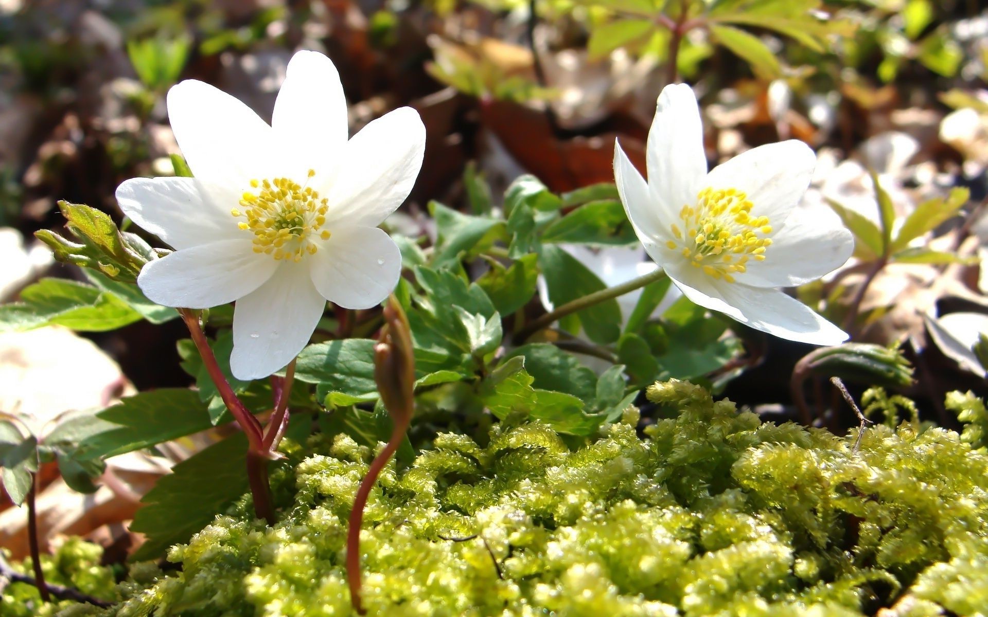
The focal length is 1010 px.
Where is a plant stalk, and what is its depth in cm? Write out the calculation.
Position in the image: (242, 419)
Edges: (193, 311), (274, 522)
Size in the image = √((274 − 193)² + (522 − 311)²) = 226 px
Actual size ≈ 2.5 cm
Distance = focal length × actual size ÷ size in the image = 1010 × 2.5 ÷ 226 = 11.2 cm
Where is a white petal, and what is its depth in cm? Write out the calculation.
Position in the image: (761, 310)
Edges: (670, 274), (846, 340)
Size in the image = √((846 − 670)² + (340 − 274)²) = 188 px
Actual size ≈ 2.3 cm
Distance = focal length × actual size ÷ size in the image = 1010 × 2.3 ÷ 188 = 12.4 cm
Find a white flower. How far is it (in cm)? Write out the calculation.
Position in the image: (277, 209)
Edges: (203, 306), (401, 108)
Size in the image = √((401 − 203)² + (306 − 108)²) = 280 px
Actual size ≈ 3.3 cm
Distance = focal length × actual size ÷ size in the image = 1010 × 3.3 ÷ 280 = 11.9 cm
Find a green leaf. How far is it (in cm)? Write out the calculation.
Position in the image: (137, 423)
Edges: (49, 437), (205, 406)
Size in the image = √((205 − 49)² + (437 − 406)²) = 159 px
Actual size ≈ 2.0 cm
Distance = focal length × actual size ÷ size in the image = 1010 × 2.0 ÷ 159 = 12.7 cm
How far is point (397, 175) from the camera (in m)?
0.118
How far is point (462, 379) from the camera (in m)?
0.129
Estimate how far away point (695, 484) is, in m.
0.111
